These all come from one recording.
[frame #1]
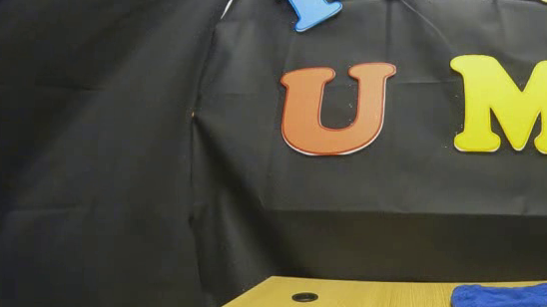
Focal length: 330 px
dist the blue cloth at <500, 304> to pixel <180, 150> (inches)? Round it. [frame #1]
approximately 34in
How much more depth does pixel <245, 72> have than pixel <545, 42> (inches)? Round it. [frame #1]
approximately 14in
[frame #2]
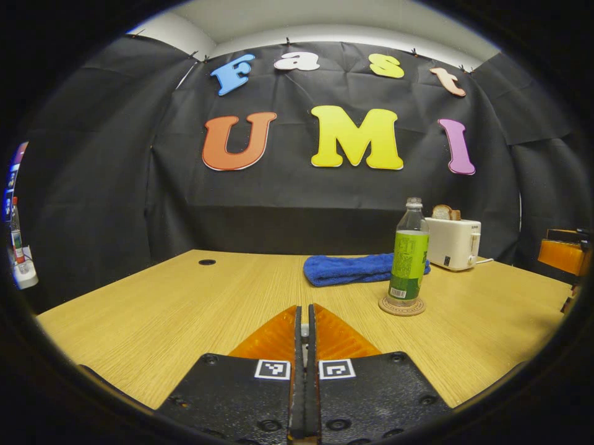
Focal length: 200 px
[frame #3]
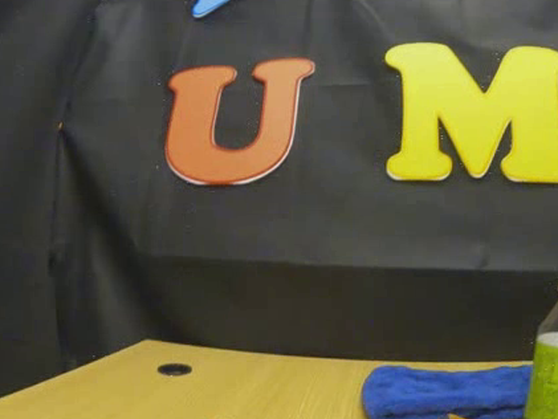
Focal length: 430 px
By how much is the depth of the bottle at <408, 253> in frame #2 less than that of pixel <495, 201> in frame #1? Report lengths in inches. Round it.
11in
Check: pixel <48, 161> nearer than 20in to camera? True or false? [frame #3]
false
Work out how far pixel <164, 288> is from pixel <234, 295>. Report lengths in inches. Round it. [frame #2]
approximately 6in
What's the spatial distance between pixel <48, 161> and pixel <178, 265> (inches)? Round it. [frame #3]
approximately 17in
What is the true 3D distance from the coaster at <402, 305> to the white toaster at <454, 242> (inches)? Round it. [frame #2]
approximately 11in
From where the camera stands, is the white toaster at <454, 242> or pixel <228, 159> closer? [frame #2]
the white toaster at <454, 242>
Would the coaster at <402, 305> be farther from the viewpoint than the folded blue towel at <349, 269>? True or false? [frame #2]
false
